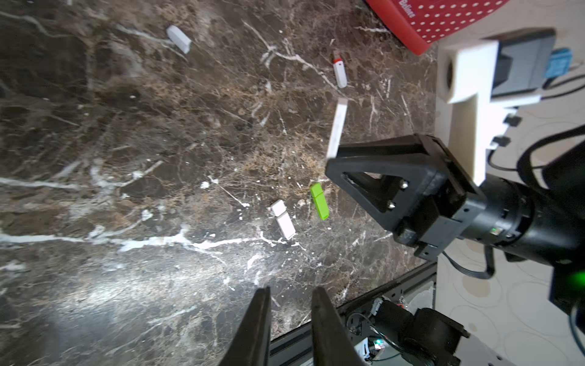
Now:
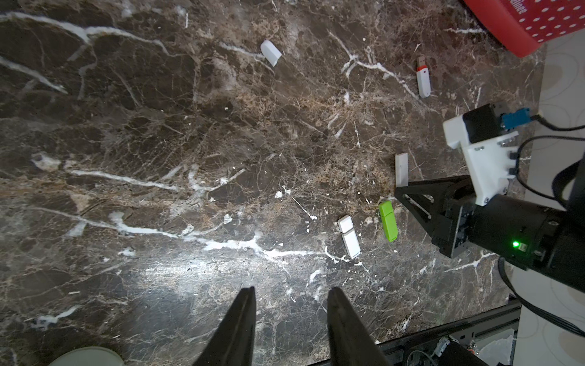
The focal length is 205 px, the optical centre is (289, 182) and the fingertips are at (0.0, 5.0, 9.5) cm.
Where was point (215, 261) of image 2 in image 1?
[136, 261]
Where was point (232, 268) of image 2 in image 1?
[158, 266]
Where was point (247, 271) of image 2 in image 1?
[176, 267]
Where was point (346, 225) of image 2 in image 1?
[279, 209]
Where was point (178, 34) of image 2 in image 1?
[59, 11]
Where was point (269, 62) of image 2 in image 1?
[179, 49]
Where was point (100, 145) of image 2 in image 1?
out of view
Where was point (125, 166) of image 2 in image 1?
out of view
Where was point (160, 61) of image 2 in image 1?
[36, 42]
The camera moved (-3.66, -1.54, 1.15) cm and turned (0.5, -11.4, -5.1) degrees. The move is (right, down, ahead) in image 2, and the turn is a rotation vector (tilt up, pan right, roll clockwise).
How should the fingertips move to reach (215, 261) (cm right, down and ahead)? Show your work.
Match in image 1: (136, 261)
Lens distortion: small
Corrected for the turn = (136, 261) rotated by (-0.5, 11.4, 5.1) degrees = (186, 243)
Shift in x = 186 − 215 = -29 px
Pixels from centre = 186 − 289 = -103 px
Depth = (focal length × move right − pixels from centre × move ahead) ÷ shift = (205 × (-3.66) − (-103) × 1.15) ÷ (-29) = (-750.3 − (-118.45)) ÷ (-29) = -631.85 ÷ (-29) = 21.8 cm
Right of the camera ≈ -7.9 cm
Down from the camera ≈ 7.8 cm
From the fingertips = (right, down, depth) − fingertips = (-7.9, 7.8, 21.8) − (0.0, 5.0, 9.5) = (-7.9, 2.8, 12.3) cm
Between the fingers? no
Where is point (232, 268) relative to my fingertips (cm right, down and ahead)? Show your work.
Match in image 1: (158, 266)
Lens distortion: small
Corrected for the turn = (158, 266) rotated by (-0.5, 11.4, 5.1) degrees = (203, 250)
Shift in x = 203 − 232 = -29 px
Pixels from centre = 203 − 289 = -86 px
Depth = (focal length × move right − pixels from centre × move ahead) ÷ shift = (205 × (-3.66) − (-86) × 1.15) ÷ (-29) = (-750.3 − (-98.9)) ÷ (-29) = -651.4 ÷ (-29) = 22.5 cm
Right of the camera ≈ -6.2 cm
Down from the camera ≈ 8.7 cm
From the fingertips = (right, down, depth) − fingertips = (-6.2, 8.7, 22.5) − (0.0, 5.0, 9.5) = (-6.2, 3.7, 13.0) cm
Between the fingers? no
